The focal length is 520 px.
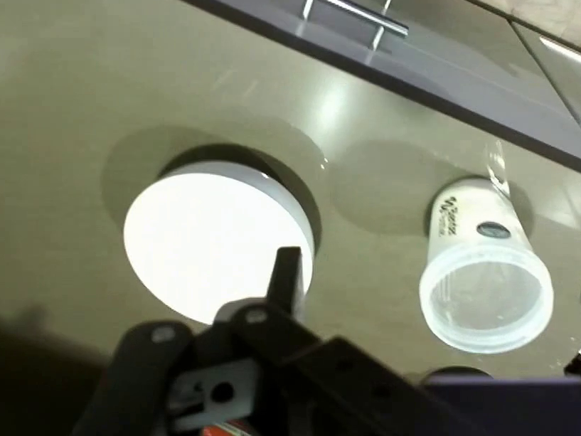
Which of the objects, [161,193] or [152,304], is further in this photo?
[152,304]

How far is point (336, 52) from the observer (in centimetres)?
44.4

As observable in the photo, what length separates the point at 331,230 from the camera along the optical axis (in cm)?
50.7

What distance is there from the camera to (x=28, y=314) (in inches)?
26.00

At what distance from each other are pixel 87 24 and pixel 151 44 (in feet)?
0.18

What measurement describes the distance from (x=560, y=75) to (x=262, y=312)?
2.656ft

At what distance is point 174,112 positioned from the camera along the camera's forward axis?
0.47m

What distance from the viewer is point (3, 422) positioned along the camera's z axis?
77.9 centimetres

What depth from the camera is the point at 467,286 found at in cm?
36.9

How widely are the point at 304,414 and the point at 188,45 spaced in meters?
0.39

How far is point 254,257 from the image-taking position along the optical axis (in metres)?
0.46

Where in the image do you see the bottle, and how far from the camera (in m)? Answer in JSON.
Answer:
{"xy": [481, 232], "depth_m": 0.363}

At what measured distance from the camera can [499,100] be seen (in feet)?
1.68

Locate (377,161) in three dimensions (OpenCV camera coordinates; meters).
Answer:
(0.078, -0.051, 0.456)

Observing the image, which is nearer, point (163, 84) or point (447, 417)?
point (447, 417)

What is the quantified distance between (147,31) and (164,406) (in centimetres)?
40.3

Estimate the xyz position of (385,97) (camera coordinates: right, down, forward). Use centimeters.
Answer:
(7.9, -10.0, 42.4)

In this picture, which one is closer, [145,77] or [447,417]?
[447,417]
